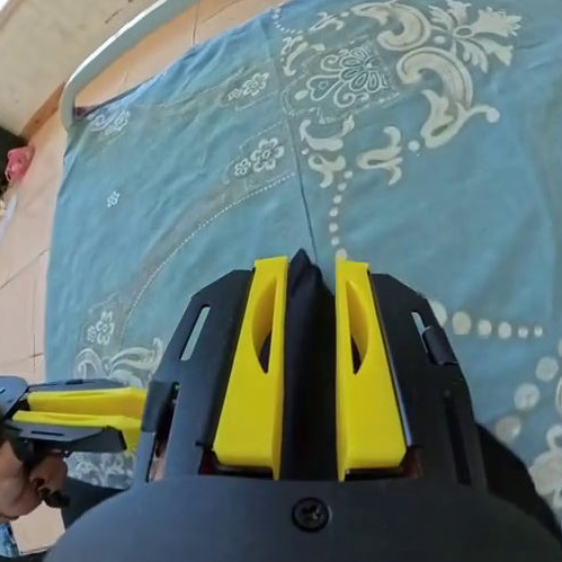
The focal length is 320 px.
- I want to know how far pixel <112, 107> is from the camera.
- approx. 52 centimetres
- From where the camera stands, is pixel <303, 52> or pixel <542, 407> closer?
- pixel <542, 407>
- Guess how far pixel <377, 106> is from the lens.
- approx. 28 centimetres
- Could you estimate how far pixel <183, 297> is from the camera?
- approx. 34 centimetres
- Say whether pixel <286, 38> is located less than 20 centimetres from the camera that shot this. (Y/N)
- N
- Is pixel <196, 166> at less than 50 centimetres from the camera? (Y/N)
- Y
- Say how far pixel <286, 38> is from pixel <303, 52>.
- approx. 5 centimetres
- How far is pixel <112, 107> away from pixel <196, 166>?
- approx. 33 centimetres
